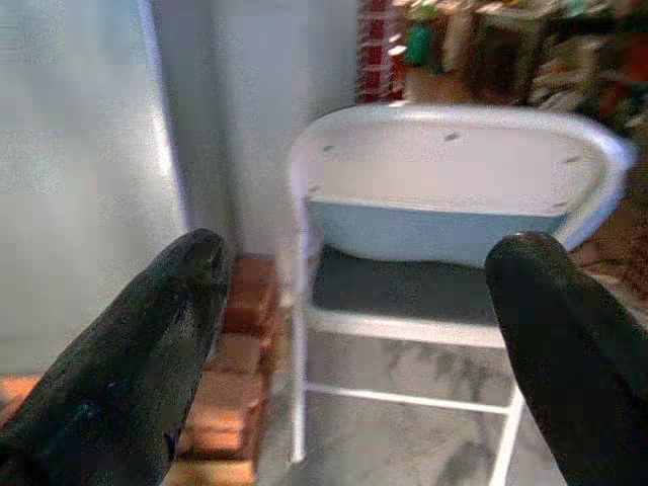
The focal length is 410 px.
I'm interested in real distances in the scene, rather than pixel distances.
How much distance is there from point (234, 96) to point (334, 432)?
787mm

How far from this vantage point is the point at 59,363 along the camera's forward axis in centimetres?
6.0

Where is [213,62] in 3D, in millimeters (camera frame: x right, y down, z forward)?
(-236, -375, 861)

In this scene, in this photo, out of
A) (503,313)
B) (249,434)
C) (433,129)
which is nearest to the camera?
(503,313)

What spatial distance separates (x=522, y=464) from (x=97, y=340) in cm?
99.6

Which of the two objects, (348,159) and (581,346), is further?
(348,159)

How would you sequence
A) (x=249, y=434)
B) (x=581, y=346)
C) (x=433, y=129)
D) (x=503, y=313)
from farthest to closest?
(x=249, y=434) > (x=433, y=129) > (x=503, y=313) > (x=581, y=346)

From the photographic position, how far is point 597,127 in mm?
433

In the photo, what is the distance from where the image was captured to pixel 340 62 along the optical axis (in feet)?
2.918

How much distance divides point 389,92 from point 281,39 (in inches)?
10.17

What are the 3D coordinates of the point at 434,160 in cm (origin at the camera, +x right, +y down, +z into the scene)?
(13.5, -9.6, 49.7)

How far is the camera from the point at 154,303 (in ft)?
0.226

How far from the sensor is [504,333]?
3.71 inches

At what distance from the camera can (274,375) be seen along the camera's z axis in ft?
3.281

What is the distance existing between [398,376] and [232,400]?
434 millimetres

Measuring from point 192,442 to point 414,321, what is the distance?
494 millimetres

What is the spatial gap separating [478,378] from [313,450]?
1.441ft

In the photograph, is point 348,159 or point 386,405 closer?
point 348,159

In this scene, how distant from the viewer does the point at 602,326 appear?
0.066 metres

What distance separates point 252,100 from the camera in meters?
0.927

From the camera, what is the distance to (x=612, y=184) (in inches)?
19.27

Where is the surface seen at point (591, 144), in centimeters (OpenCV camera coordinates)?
(29.3, -10.3, 44.2)
